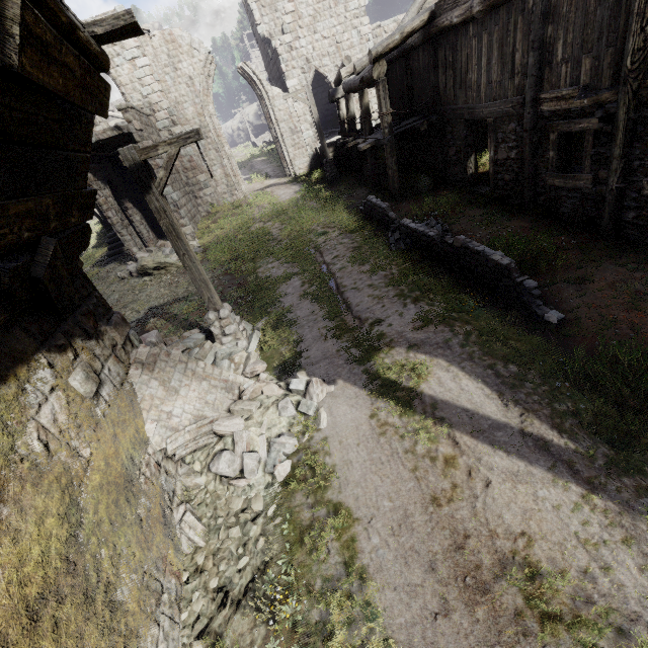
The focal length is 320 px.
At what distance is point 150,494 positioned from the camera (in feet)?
14.7

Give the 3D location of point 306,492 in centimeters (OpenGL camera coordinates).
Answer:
(-25, -241, -462)

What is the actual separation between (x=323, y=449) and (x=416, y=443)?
1.42 m

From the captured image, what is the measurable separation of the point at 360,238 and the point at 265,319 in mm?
4857

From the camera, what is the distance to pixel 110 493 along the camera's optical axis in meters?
3.77

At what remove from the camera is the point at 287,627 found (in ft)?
11.7

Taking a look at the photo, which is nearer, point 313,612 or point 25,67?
point 25,67

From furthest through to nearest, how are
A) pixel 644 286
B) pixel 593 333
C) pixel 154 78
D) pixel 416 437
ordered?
pixel 154 78, pixel 644 286, pixel 593 333, pixel 416 437

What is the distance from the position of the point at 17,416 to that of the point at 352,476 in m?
3.83

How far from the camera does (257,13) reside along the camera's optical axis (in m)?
21.5

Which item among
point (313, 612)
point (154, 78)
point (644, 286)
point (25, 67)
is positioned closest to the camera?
point (25, 67)

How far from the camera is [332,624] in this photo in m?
3.42

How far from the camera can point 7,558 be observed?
246cm

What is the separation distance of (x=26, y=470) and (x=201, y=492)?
2861mm

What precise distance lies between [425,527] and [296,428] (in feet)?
8.07

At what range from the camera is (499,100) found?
9.22 metres

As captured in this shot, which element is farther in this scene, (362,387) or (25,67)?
(362,387)

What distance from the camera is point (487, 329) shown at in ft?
20.2

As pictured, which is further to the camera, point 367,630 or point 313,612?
point 313,612

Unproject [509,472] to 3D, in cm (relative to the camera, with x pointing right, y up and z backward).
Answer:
(232, -185, -404)

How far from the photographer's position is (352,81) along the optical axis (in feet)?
44.4

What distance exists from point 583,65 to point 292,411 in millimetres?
9300

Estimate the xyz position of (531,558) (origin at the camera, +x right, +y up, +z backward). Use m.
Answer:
(2.15, -2.43, -3.37)
